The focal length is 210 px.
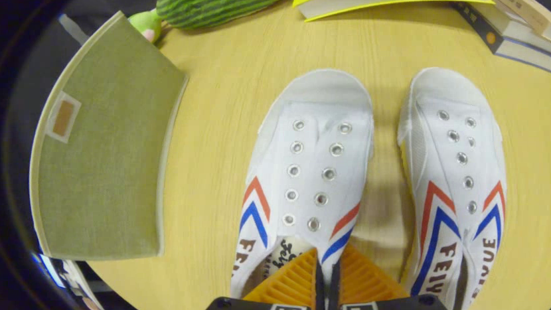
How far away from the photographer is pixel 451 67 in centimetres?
15.1

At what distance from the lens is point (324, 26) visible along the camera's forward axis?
22.4 centimetres

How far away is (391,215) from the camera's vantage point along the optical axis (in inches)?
5.42

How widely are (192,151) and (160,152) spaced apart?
0.171ft

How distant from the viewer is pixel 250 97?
21.8cm

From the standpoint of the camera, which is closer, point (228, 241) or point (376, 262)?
point (376, 262)

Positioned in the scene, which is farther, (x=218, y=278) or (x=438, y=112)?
(x=218, y=278)

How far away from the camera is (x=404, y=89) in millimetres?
163

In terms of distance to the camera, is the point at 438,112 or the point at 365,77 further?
the point at 365,77

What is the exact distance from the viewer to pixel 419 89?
0.418 feet

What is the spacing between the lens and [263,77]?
22.2 cm

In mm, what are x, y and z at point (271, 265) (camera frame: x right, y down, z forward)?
(-7, 89, 132)

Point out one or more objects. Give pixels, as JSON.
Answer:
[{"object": "green storage box", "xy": [103, 145]}]

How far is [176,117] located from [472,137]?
1.010 feet

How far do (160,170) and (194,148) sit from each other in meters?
0.057

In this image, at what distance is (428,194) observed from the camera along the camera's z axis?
0.104 metres

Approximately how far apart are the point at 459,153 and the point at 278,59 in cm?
21.3

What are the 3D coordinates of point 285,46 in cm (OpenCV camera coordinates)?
(0.5, -15.2, 23.0)
